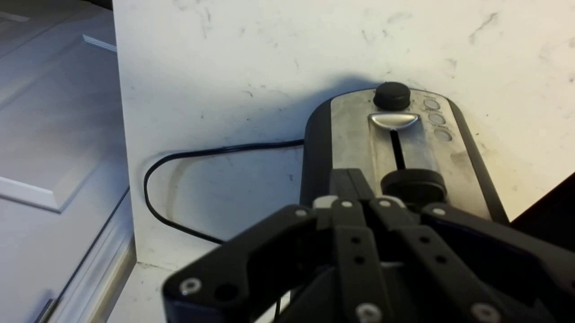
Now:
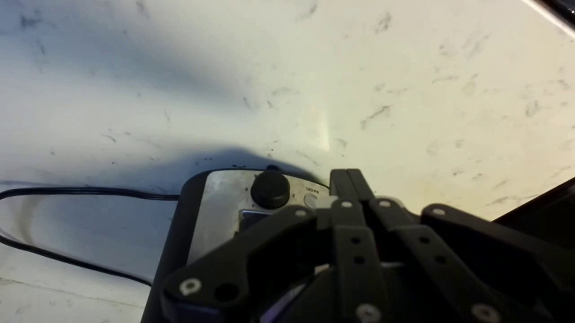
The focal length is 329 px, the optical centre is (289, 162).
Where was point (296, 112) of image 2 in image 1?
[408, 37]
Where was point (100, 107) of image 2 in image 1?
[244, 63]
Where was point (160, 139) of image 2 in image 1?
[289, 87]
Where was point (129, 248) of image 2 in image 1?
[251, 215]
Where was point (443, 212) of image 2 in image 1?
on the gripper
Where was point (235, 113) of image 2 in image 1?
[354, 48]
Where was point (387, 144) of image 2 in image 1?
[496, 56]
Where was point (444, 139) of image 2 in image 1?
[555, 40]
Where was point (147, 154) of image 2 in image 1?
[276, 106]
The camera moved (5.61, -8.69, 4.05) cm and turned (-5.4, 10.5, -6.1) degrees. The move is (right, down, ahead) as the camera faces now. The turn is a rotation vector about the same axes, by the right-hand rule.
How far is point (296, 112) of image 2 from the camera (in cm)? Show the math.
In image 1: (408, 37)
Lens distortion: small
Without the rotation = (408, 37) rotated by (5.4, -10.5, 6.1) degrees = (360, 18)
Parallax in y = 18 - 112 = -94 px
Pixels from centre = 18 - 162 = -144 px
Depth = (focal length × move down - pixels from centre × move ahead) / parallax = (329 × (-8.69) - (-144) × 4.05) / (-94) = (-2859.01 - (-583.2)) / (-94) = -2275.81 / (-94) = 24.2 cm
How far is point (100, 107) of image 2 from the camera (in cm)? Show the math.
In image 1: (244, 63)
Lens distortion: small
Without the rotation = (244, 63) rotated by (5.4, -10.5, 6.1) degrees = (191, 15)
Parallax in y = 15 - 107 = -92 px
Pixels from centre = 15 - 162 = -147 px
Depth = (focal length × move down - pixels from centre × move ahead) / parallax = (329 × (-8.69) - (-147) × 4.05) / (-92) = (-2859.01 - (-595.35)) / (-92) = -2263.66 / (-92) = 24.6 cm
